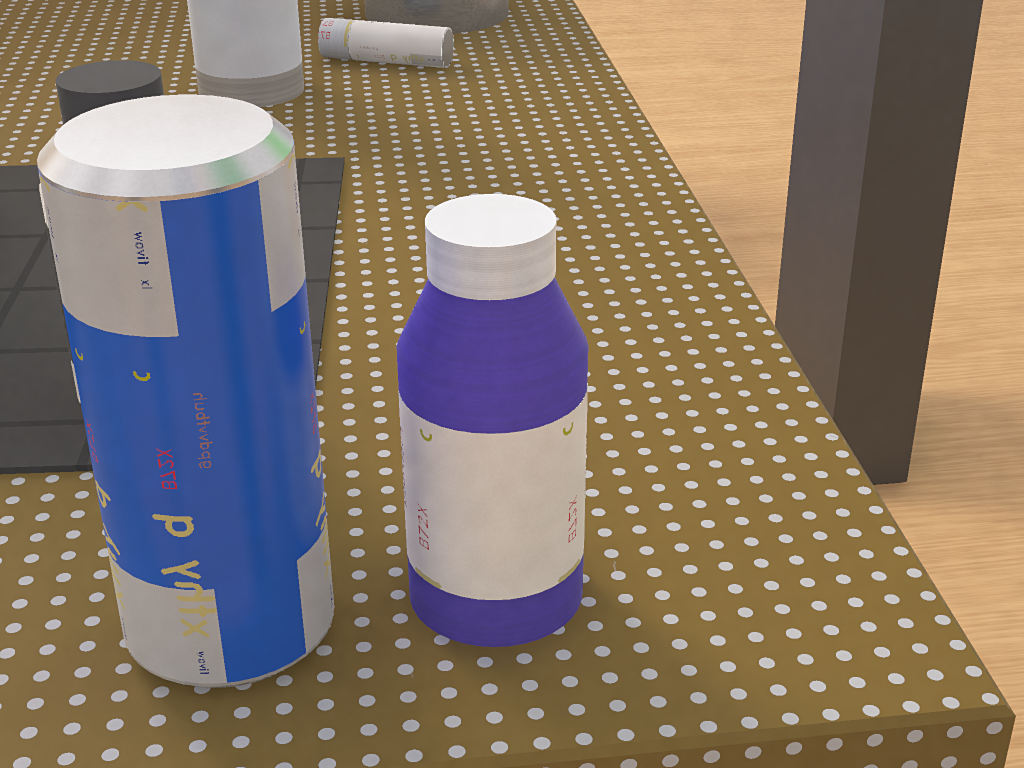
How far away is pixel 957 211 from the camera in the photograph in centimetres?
254.5

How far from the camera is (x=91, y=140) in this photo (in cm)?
29.7

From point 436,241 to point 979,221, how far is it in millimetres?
2351

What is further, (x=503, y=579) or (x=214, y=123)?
(x=503, y=579)

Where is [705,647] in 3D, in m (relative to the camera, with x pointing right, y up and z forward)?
(0.049, -0.066, 0.362)

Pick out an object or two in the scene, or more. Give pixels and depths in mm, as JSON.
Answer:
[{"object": "can", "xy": [195, 379], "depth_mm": 302}, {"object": "battery", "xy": [386, 42], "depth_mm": 758}]

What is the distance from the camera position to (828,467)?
432 millimetres

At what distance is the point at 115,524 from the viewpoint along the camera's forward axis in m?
0.330

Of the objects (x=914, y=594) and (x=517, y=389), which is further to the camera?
(x=914, y=594)

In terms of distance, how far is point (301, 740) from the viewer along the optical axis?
0.334m

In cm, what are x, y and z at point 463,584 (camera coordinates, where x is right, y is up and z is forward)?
(-1.2, -4.9, 35.4)

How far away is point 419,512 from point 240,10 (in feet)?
1.345

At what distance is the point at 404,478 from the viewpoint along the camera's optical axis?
0.357 meters

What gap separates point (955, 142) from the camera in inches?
62.20

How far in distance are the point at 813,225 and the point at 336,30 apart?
1102 mm

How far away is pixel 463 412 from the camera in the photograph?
1.078 feet

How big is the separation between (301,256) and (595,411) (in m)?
0.166

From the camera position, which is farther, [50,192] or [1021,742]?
[1021,742]
